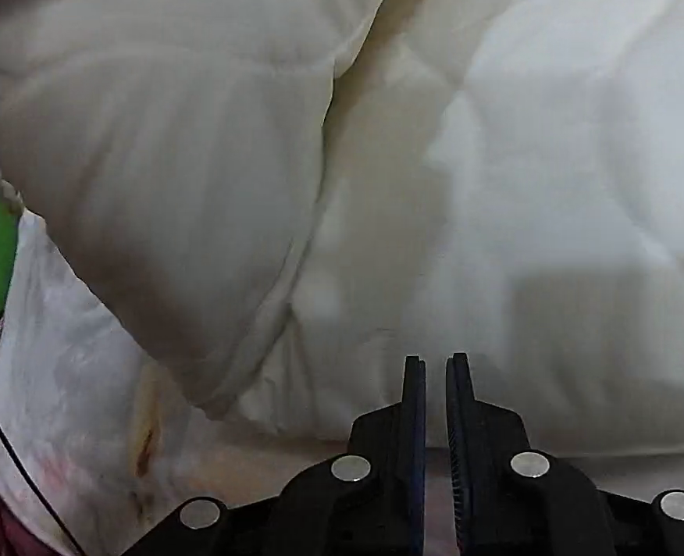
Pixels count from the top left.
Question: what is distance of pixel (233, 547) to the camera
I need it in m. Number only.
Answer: 0.069

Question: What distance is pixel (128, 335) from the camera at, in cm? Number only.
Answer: 36.2

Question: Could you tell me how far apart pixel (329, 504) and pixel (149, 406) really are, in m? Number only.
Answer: 0.284

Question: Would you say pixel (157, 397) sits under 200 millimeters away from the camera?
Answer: No

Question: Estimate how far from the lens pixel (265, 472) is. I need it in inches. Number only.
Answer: 9.2

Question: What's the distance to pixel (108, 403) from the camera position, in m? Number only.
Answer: 0.350

